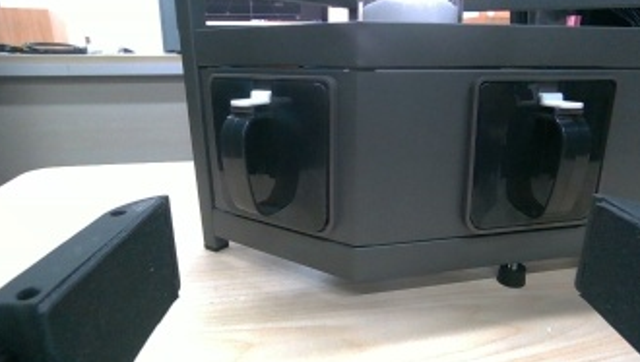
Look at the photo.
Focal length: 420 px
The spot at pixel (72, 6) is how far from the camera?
The spot at pixel (72, 6) is at a depth of 132.3 inches.

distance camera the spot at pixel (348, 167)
From the viewpoint of this photo, the spot at pixel (348, 167) is 6.8 inches away.

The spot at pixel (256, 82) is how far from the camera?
The camera depth at the spot at pixel (256, 82) is 7.4 inches.

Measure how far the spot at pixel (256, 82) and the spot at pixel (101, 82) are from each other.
The real-world distance between the spot at pixel (256, 82) and the spot at pixel (101, 82) is approximately 60.2 inches.

